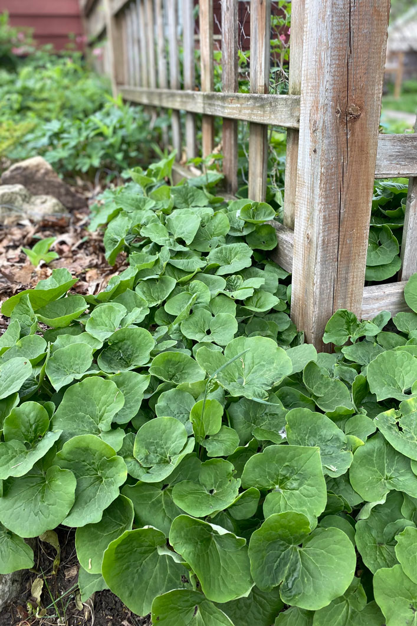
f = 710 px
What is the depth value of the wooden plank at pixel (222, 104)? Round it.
6 feet
